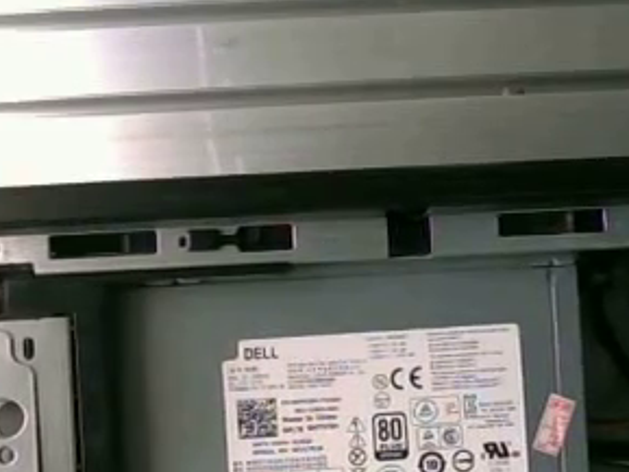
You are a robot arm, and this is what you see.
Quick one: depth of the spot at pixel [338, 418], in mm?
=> 220
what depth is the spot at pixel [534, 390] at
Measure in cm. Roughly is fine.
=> 22
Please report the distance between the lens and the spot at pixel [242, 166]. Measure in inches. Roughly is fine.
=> 15
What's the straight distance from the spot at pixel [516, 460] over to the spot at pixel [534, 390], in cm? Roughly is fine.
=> 2
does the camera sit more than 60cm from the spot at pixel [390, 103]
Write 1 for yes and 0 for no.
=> 0
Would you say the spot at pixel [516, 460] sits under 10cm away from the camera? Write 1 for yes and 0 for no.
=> 0
